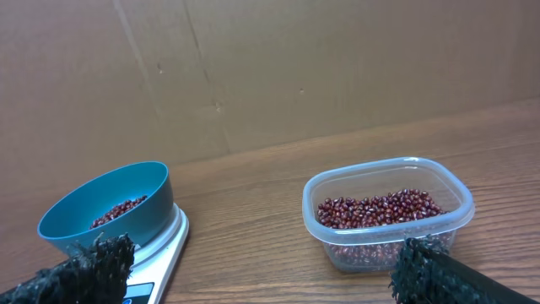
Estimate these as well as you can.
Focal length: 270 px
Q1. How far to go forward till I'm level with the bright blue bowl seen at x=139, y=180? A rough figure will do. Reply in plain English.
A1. Around 12 inches to go.

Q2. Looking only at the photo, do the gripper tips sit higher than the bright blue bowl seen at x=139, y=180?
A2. No.

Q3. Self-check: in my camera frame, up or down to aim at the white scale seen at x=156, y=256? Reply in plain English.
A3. Down, in the camera frame.

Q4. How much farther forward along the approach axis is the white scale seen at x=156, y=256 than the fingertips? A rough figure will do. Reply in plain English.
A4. 7 inches or so.

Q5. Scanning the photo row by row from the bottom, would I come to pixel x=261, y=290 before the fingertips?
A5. Yes.

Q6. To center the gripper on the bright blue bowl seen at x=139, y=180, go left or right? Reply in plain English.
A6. From what I can see, left.

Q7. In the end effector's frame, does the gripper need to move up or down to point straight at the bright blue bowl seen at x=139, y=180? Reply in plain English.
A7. You'd move down.

